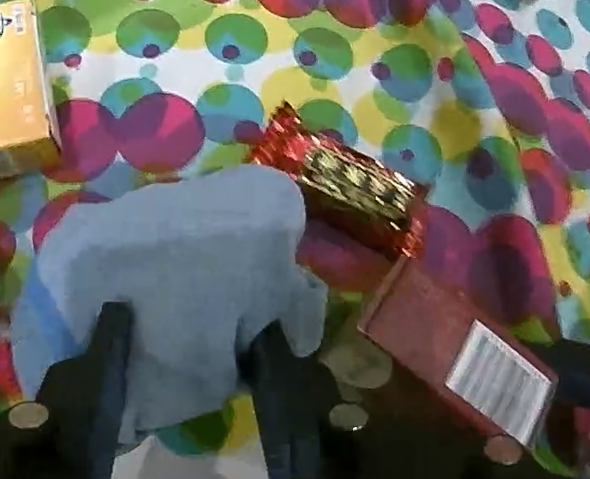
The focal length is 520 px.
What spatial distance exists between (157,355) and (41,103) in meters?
0.08

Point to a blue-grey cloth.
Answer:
(180, 262)

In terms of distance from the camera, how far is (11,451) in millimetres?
66

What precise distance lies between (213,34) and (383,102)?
0.229 ft

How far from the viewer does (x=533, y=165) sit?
19.7cm

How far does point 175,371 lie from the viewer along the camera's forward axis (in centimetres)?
11.6

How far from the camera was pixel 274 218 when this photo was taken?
12.5 cm

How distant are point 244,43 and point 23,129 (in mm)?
92

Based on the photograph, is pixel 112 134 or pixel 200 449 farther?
pixel 112 134

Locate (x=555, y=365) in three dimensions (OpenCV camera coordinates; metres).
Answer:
(0.078, 0.038, 0.136)

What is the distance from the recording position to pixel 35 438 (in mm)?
70

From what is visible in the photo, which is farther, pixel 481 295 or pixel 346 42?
pixel 346 42

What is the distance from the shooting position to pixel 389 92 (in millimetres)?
191

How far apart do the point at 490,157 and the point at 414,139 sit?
0.03 meters

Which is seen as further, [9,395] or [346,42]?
[346,42]

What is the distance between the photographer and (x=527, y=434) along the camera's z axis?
123 millimetres

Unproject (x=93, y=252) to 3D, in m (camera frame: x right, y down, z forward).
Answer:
(-0.048, 0.004, 0.117)

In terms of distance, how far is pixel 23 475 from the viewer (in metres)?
0.07
